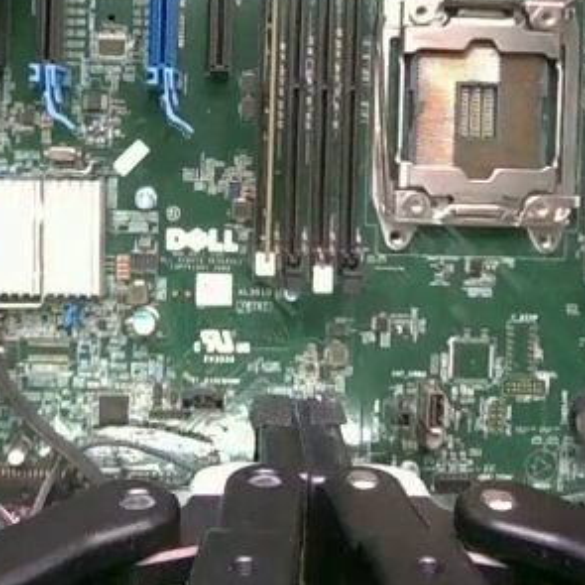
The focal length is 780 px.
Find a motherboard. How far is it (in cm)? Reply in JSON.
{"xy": [326, 137], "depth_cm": 28.8}
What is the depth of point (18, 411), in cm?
27.6
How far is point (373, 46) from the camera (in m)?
0.289
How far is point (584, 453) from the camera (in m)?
0.296
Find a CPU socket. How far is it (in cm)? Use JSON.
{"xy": [476, 72], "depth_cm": 28.9}
